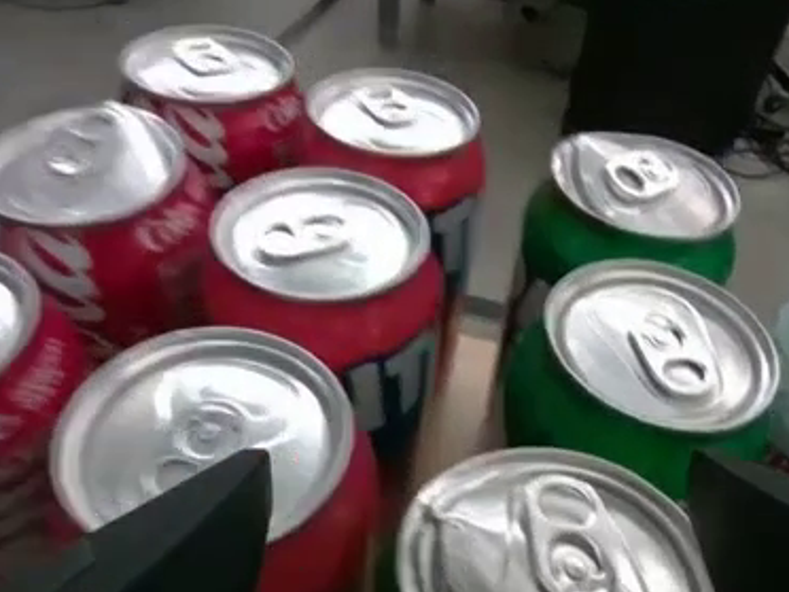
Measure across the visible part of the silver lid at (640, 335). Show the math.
True size ~ 5.4 cm
Endpoints: (551, 296), (774, 395)
Size in pixels = sqrt((774 - 551)**2 + (395 - 296)**2) = 244 px
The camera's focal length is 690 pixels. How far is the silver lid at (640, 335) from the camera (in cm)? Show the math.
Depth = focal length * true size / size in pixels = 690 * 5.4 / 244 = 15.3 cm
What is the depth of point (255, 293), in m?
0.16
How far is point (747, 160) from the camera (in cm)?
246.5
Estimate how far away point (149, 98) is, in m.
0.21
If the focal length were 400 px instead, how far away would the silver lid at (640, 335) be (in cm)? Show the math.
Depth = focal length * true size / size in pixels = 400 * 5.4 / 244 = 8.9 cm
